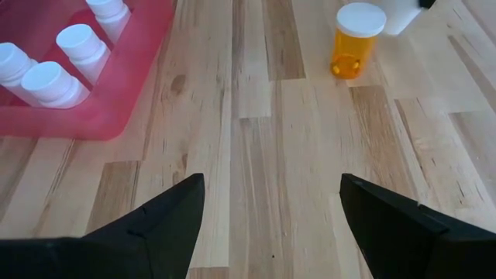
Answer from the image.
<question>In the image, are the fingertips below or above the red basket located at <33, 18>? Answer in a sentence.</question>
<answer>In the image, the fingertips are below the red basket located at <33, 18>.</answer>
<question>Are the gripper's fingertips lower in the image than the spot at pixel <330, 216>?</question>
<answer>No.</answer>
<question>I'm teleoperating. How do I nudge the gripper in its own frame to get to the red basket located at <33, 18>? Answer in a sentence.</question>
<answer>Using the gripper's own axes, the move from the fingertips to the red basket located at <33, 18> is 0.318 m left, 0.093 m up and 0.293 m forward.</answer>
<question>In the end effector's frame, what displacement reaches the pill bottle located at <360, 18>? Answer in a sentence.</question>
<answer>Move the gripper 0.094 m right, 0.082 m up and 0.170 m forward.</answer>
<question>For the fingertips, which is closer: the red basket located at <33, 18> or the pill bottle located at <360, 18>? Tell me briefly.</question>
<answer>Looks like the pill bottle.</answer>
